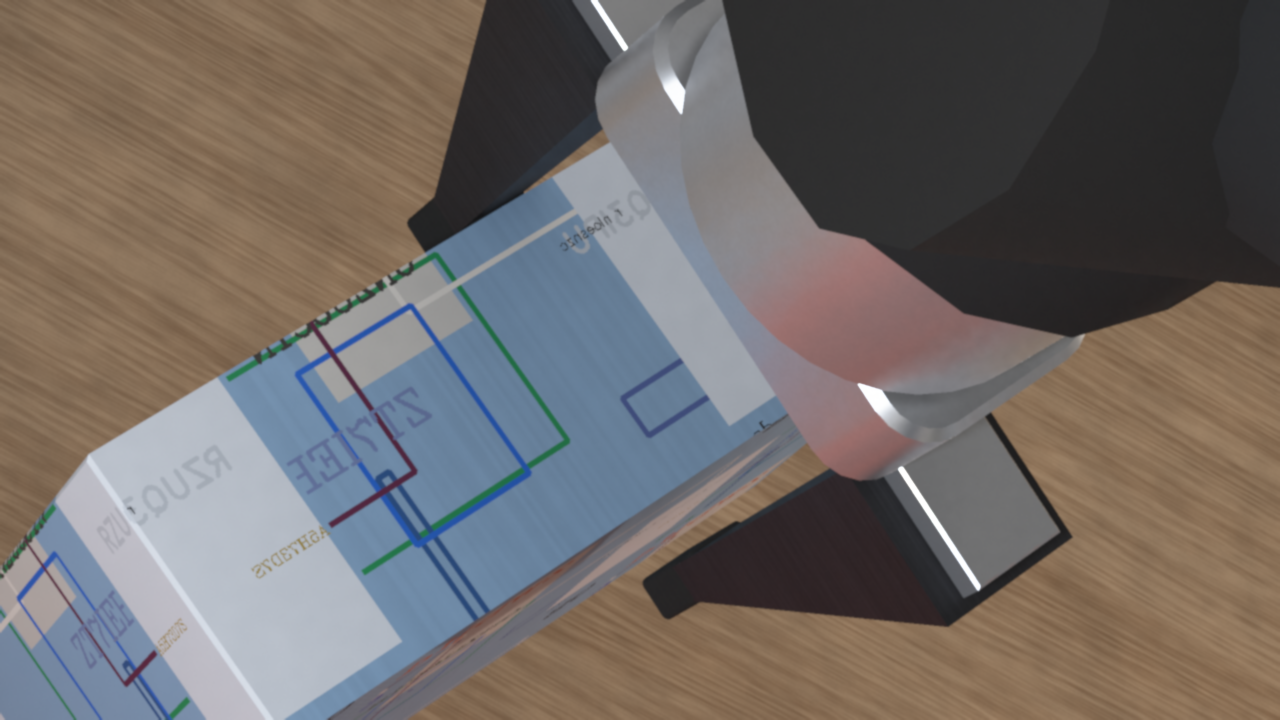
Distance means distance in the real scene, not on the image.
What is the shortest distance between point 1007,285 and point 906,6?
71 mm

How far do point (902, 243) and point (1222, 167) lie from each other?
43 mm

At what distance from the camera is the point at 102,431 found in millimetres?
2193

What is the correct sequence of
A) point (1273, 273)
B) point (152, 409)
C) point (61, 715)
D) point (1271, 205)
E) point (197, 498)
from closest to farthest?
point (1271, 205)
point (1273, 273)
point (197, 498)
point (61, 715)
point (152, 409)

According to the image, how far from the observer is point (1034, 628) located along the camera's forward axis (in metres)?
2.41

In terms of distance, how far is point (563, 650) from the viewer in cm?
225.2

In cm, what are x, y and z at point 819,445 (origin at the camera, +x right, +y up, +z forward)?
(2.9, -1.4, 68.7)

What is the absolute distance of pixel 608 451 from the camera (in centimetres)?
75.8

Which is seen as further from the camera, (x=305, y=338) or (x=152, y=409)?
(x=152, y=409)

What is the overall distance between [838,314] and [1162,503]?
188.4 cm

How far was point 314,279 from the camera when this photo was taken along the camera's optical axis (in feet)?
7.57

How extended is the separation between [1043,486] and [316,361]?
1755 mm

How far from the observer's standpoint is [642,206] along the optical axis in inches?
30.70

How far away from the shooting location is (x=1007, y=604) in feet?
7.91

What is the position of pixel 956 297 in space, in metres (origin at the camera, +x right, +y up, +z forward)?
(0.047, 0.009, 0.620)

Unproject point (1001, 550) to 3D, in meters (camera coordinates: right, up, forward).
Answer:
(0.060, -0.032, 0.701)

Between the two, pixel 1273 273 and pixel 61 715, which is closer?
pixel 1273 273

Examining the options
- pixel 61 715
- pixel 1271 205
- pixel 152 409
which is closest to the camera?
pixel 1271 205

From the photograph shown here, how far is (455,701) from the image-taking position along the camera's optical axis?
2203 mm

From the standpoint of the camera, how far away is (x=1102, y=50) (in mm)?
513

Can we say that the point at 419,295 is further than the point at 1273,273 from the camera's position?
Yes

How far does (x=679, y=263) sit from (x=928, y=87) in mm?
234

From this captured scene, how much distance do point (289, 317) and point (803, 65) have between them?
5.657 feet
